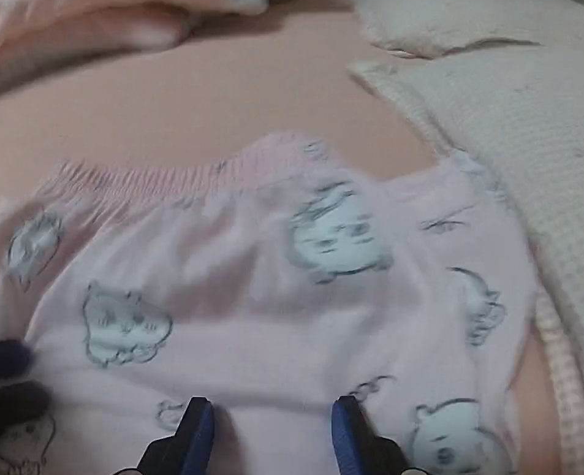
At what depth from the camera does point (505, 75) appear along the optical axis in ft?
0.810

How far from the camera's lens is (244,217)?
6.69 inches

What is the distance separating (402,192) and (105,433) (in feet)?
0.563

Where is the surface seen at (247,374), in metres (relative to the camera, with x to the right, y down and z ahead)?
(-0.016, 0.049, 0.131)

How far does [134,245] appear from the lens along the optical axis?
0.529 feet

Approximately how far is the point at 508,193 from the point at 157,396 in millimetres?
190

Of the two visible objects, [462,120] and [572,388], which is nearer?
[572,388]

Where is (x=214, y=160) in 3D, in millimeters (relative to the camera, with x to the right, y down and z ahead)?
(-49, -50, 241)

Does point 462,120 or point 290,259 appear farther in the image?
point 462,120

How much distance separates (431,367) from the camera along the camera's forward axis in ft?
0.411

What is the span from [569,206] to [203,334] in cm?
18.8

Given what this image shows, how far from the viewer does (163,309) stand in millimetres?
148

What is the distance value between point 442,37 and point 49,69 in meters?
0.509

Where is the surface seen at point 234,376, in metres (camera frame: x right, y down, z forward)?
(-0.021, 0.050, 0.130)

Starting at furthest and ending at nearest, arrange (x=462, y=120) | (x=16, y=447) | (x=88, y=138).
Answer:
(x=88, y=138) → (x=462, y=120) → (x=16, y=447)

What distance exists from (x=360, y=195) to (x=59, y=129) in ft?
0.984

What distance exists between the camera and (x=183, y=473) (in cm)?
7.5

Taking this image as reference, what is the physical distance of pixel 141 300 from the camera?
0.487 ft

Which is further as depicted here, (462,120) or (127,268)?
(462,120)

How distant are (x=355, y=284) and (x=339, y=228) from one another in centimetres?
2.7

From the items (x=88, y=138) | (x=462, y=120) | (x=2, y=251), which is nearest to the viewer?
(x=2, y=251)

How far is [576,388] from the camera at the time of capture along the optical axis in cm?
11.1

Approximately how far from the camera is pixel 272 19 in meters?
0.464
